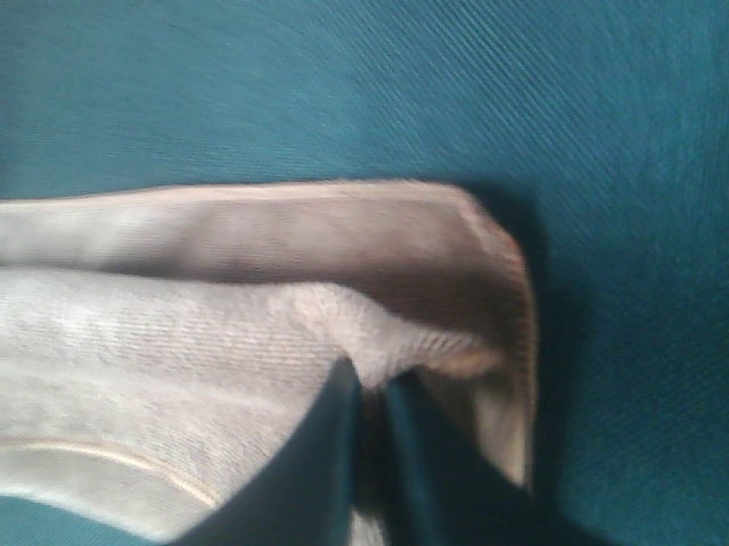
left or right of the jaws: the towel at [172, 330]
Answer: left
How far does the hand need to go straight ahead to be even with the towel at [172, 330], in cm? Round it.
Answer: approx. 7cm
